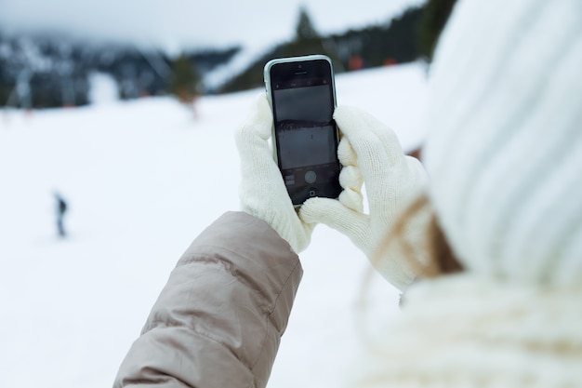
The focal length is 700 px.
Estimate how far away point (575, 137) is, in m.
0.29
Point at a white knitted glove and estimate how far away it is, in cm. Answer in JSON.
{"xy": [382, 190], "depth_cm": 55.4}
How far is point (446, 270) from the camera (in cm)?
31.2
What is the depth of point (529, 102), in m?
0.29
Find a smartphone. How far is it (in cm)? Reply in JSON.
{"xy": [305, 126], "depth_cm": 59.9}
